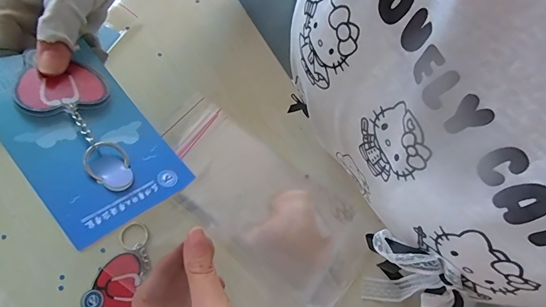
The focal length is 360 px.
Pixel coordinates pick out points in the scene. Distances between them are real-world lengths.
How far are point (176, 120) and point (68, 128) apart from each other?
13.2 cm

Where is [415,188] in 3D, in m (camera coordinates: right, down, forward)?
(0.080, 0.020, 0.203)

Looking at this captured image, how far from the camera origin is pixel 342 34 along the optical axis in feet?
0.70

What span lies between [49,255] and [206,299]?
0.18 m

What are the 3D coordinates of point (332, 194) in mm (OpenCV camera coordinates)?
(53, 37, 318)

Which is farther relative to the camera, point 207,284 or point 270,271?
point 270,271

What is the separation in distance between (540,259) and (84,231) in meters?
0.22

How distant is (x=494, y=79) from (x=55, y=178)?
22.5 centimetres

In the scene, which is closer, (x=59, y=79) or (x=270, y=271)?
(x=59, y=79)

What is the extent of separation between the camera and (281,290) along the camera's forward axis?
291 mm

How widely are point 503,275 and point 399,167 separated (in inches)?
2.89

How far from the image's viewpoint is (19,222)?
30.1 centimetres

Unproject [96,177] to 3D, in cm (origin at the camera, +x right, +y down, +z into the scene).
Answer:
(-10.3, 1.4, 20.3)

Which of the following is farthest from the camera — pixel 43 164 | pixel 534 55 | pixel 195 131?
pixel 195 131

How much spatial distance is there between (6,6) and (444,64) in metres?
0.25

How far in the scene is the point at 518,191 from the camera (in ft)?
0.52

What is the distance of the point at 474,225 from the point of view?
0.18 meters

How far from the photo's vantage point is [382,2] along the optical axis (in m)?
0.19

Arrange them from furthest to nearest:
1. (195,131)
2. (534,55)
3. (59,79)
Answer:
(195,131)
(59,79)
(534,55)

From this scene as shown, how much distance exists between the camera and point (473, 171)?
0.18 m

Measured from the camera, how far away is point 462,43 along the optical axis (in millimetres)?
160

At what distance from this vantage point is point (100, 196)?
0.20 metres
